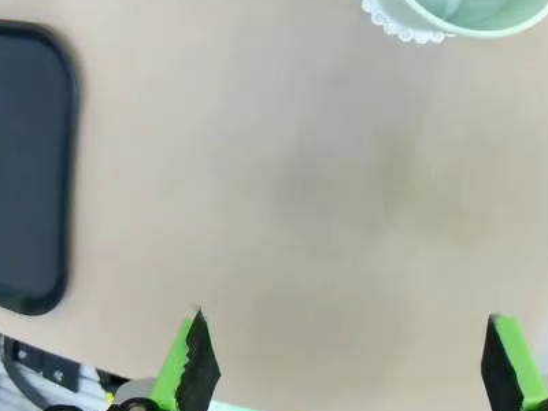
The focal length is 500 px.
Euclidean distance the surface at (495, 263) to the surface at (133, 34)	34.2 cm.
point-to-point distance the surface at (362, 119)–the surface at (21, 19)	29.6 cm.
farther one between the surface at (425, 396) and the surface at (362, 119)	The surface at (425, 396).
